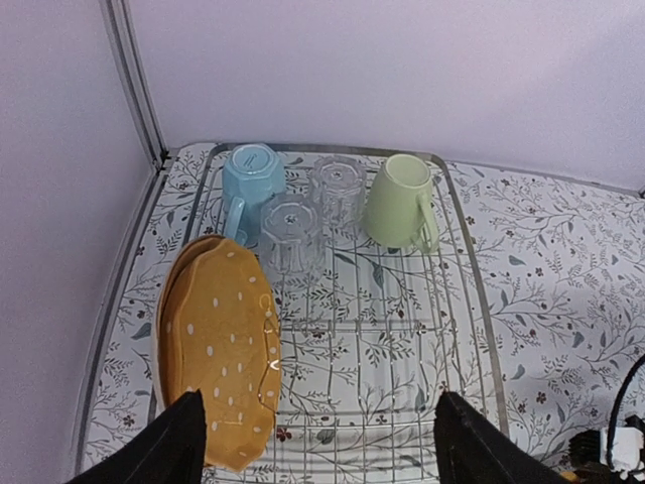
(1) The upright yellow dotted plate @ <222, 348> vs the light blue mug @ <252, 176>, which is nearer the lens? Format: JSON
Solution: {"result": "upright yellow dotted plate"}
(2) How far is pixel <304, 103> from me, looking through this camera? Measure in cm. Format: JSON
Solution: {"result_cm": 53.1}
(3) I want the one farther from the camera, the pale green mug @ <403, 202> or pixel <529, 273>. Format: JSON
Solution: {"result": "pixel <529, 273>"}
(4) Quick one: depth of pixel <308, 380>? Measure in cm. Format: JSON
Solution: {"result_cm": 36.5}
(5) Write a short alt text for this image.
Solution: Dish rack with plates, mugs and glasses
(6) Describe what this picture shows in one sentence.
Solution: A wire dish rack on a surface with a floral pattern holds upright plates, two upside-down clear glasses, a light blue mug and a pale green mug, with dark gripper fingers at the bottom edge.
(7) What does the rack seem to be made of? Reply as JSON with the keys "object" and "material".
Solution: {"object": "rack", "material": "metal wire"}
